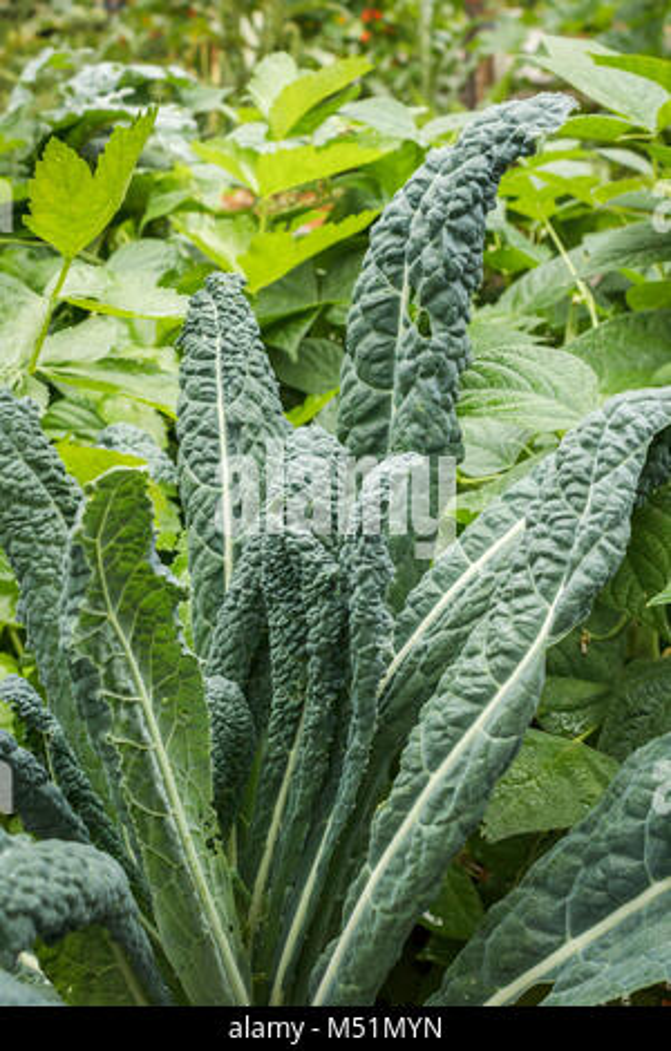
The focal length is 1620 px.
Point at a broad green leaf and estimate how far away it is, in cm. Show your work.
Position in the image: (155, 732)
Opposite edges: (101, 477), (218, 1000)
Size in the image = sqrt((218 - 101)^2 + (1000 - 477)^2) = 536 px
True size ≈ 28.9 cm
Depth = focal length * true size / size in the image = 1620 * 28.9 / 536 = 87.3 cm
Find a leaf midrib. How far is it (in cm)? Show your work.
Position in the image: (171, 792)
Opposite edges: (108, 506), (242, 1002)
Size in the image = sqrt((242 - 108)^2 + (1002 - 506)^2) = 514 px
True size ≈ 28.1 cm
Depth = focal length * true size / size in the image = 1620 * 28.1 / 514 = 88.6 cm
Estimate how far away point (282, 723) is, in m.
0.941
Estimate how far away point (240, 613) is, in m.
0.960
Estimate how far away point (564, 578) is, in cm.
87.7
